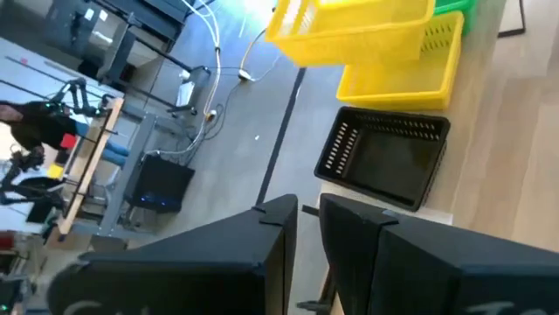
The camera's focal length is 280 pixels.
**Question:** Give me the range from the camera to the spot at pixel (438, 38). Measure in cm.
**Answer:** 38.4

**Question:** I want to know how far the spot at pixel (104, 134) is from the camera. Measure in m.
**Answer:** 2.369

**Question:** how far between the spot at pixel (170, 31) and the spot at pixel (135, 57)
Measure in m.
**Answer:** 0.744

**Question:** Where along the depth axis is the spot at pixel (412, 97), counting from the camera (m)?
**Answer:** 0.352

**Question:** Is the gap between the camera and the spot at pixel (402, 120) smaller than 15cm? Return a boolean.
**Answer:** False

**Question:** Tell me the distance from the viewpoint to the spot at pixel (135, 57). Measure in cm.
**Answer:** 470.0

